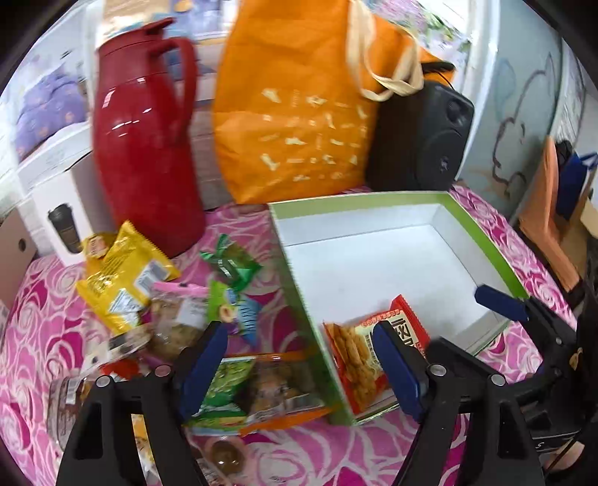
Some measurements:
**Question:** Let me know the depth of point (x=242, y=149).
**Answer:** ~22.9 centimetres

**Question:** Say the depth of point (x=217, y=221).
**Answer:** ~31.4 centimetres

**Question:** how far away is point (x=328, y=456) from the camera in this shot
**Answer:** ~13.6 centimetres

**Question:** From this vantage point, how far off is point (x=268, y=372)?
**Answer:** ~15.1 centimetres

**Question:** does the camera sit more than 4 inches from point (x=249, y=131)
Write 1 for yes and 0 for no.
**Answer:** 1

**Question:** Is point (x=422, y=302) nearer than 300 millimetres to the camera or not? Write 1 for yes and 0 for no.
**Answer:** 1

